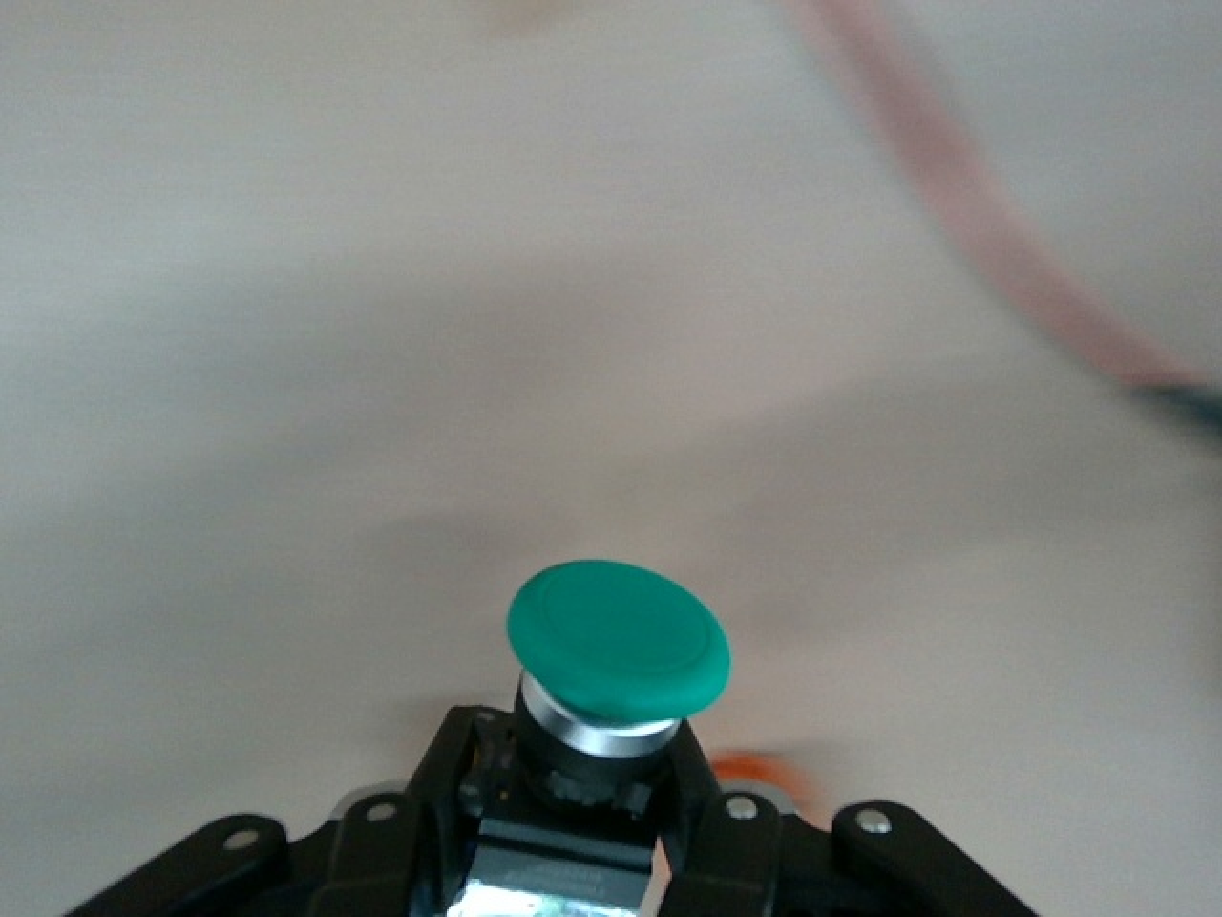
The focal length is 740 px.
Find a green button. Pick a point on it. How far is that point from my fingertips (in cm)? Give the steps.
Where the fingertips would meet: pixel (570, 746), depth ≈ 16.4 cm
Green button: pixel (621, 644), depth ≈ 12.5 cm
Forward = object depth - fingertip depth = 12.5 - 16.4 = -3.9 cm
Right of the fingertips ≈ 1.1 cm
Down from the fingertips ≈ -3.2 cm
Distance = √(forward² + right² + down²) = √((-3.9)² + 1.1² + (-3.2)²) = 5.2 cm
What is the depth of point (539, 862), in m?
0.121
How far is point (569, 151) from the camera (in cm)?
18.4
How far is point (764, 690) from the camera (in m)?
0.246
